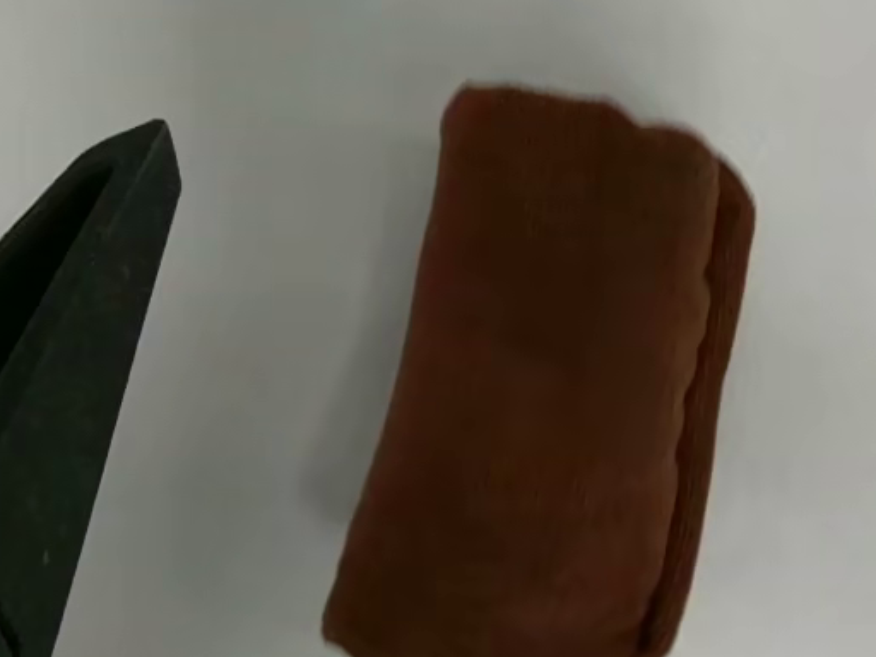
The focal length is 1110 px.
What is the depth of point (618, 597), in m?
0.23
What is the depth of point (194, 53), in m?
0.30
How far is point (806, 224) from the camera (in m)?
0.29
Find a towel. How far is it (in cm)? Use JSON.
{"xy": [544, 396], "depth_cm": 22.6}
